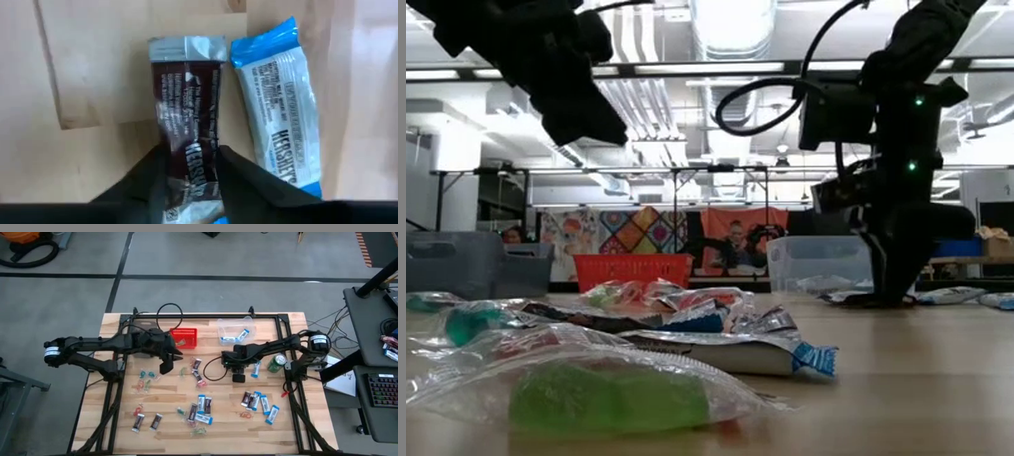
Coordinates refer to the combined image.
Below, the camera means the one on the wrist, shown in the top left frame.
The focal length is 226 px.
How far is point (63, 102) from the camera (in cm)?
9.0
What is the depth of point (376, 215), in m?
0.04
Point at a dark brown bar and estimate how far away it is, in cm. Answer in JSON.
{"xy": [186, 114], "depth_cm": 8.3}
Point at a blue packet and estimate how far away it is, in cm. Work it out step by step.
Pixel: (279, 114)
Opposite edges: (250, 121), (315, 104)
Size in pixels = √((315 − 250)² + (121 − 104)²) = 67 px
Actual size ≈ 3.0 cm
Distance from the camera = focal length × actual size / size in pixels = 226 × 3.0 / 67 = 10.1 cm
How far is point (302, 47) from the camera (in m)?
0.10
